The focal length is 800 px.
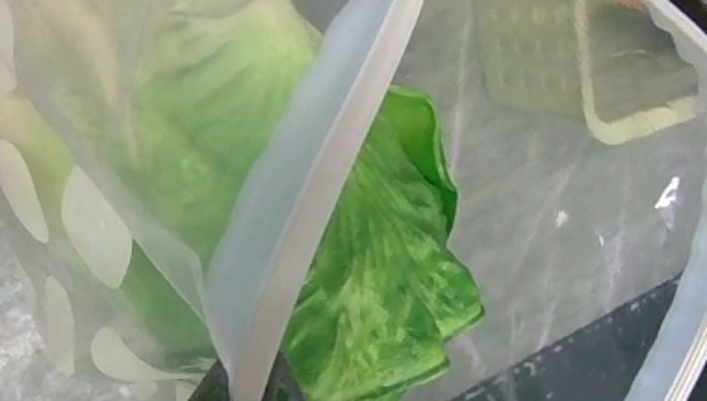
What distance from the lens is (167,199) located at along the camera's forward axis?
17.9 centimetres

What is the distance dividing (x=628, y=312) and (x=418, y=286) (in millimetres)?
339

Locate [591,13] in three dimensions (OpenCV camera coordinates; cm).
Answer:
(10.9, -8.5, 38.7)

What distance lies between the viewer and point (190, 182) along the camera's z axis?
17.8 centimetres

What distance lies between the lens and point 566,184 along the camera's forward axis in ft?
1.52

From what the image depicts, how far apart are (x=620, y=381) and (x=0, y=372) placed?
14.66 inches

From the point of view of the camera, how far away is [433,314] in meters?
0.21

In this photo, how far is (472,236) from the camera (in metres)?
0.44

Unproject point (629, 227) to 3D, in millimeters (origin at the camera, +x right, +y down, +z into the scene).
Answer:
(165, 17, 494)

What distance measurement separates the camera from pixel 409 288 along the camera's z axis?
0.21 metres

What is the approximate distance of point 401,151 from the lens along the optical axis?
0.22 m

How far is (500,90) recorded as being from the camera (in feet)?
1.38

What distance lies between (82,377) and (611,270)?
0.32 m

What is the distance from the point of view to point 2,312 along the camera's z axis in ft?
1.08

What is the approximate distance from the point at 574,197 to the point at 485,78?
0.316 feet

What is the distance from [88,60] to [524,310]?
34.1 centimetres

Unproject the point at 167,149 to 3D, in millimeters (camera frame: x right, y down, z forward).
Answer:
(-42, -11, 179)
